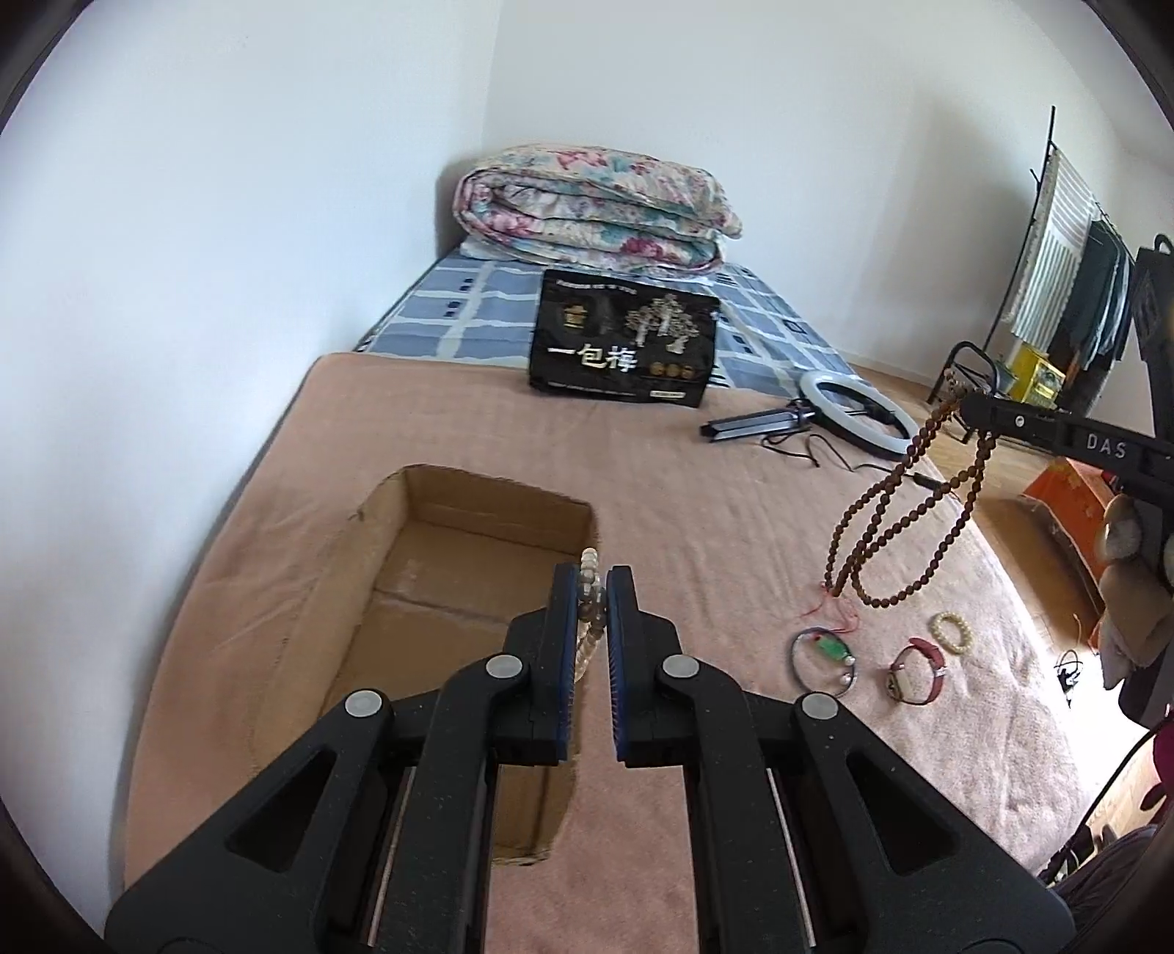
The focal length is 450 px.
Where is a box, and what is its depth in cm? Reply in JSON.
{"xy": [446, 555], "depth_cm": 35.0}
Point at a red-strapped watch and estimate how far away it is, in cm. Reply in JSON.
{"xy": [899, 680], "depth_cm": 30.1}
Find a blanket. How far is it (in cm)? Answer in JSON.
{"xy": [613, 210], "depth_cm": 101.9}
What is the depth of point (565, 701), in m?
0.07
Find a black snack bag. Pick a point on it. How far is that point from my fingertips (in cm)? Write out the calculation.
Where the fingertips would meet: at (587, 580), depth ≈ 13.1 cm
Black snack bag: at (617, 339), depth ≈ 54.9 cm
Ahead = object depth - fingertip depth = 54.9 - 13.1 = 41.8 cm
Right of the fingertips ≈ 3.6 cm
Down from the fingertips ≈ -18.8 cm
Straight-line distance = √(ahead² + right² + down²) = √(41.8² + 3.6² + (-18.8)²) = 46.0 cm
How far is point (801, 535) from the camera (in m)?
0.44
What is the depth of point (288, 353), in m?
0.46
